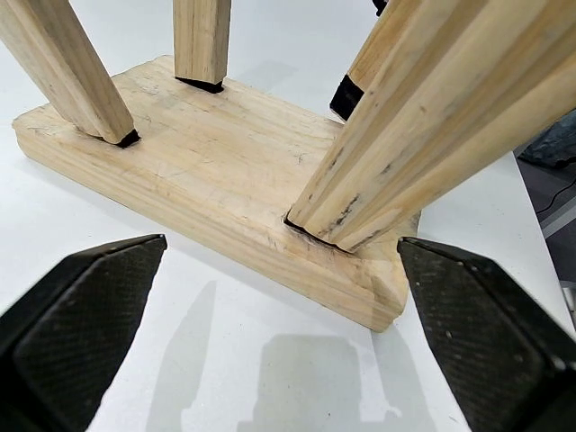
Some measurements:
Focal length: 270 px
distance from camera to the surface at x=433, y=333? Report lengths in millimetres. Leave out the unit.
83
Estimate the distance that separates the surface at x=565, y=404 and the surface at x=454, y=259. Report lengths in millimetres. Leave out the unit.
37
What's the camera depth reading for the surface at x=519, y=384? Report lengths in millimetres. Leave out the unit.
64
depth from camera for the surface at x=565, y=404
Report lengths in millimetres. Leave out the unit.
57
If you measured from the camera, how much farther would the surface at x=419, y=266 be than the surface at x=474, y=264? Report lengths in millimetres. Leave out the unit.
22
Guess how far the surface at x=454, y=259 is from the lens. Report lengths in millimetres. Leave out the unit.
73
